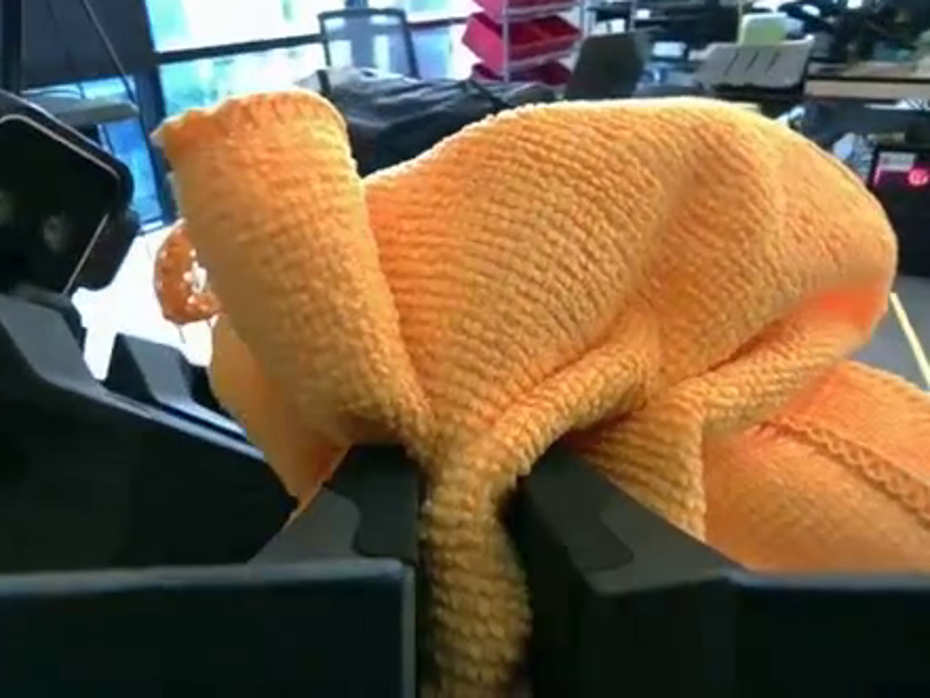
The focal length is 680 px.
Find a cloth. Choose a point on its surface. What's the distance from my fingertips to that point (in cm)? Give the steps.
Where the fingertips would meet: pixel (467, 434), depth ~ 10.9 cm
Cloth: pixel (467, 492), depth ~ 7.9 cm
Forward = object depth - fingertip depth = 7.9 - 10.9 = -3.0 cm
Right of the fingertips ~ -0.3 cm
Down from the fingertips ~ 0.1 cm
Straight-line distance = sqrt(forward**2 + right**2 + down**2) = sqrt((-3.0)**2 + (-0.3)**2 + 0.1**2) = 3.0 cm
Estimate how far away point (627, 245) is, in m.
0.089
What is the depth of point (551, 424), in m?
0.082
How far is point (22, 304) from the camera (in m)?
0.131
